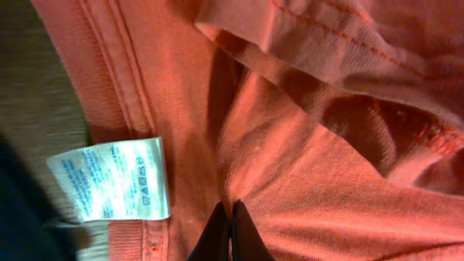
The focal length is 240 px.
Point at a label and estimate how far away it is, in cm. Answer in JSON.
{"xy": [110, 174], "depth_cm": 8.4}
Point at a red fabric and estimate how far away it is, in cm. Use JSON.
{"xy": [300, 105], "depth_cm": 8.7}
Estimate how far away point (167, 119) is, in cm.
8.4
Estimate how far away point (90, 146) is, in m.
0.086
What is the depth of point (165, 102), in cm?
8.3
